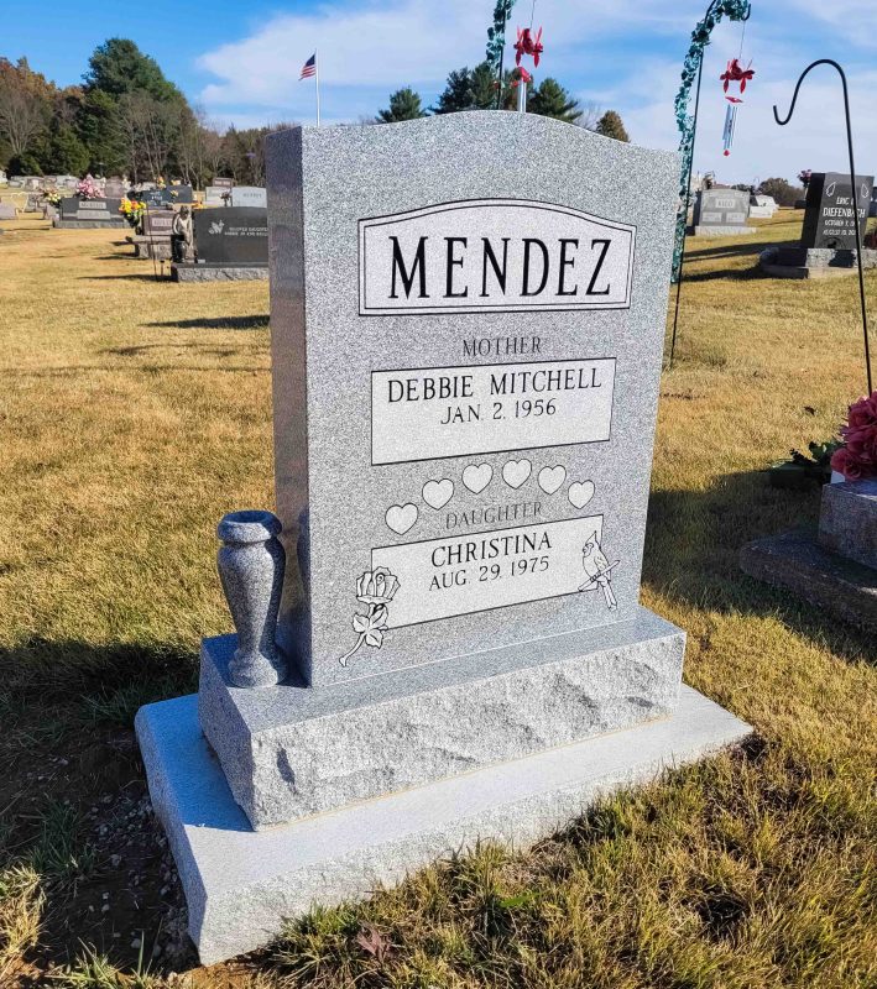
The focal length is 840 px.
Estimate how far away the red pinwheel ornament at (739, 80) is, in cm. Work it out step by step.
Edges: (746, 66), (727, 99)
Real span ~ 28.2 cm
Span in pixels = sqrt((746 - 727)**2 + (99 - 66)**2) = 38 px
Depth = focal length * real span / span in pixels = 840 * 28.2 / 38 = 623.4 cm
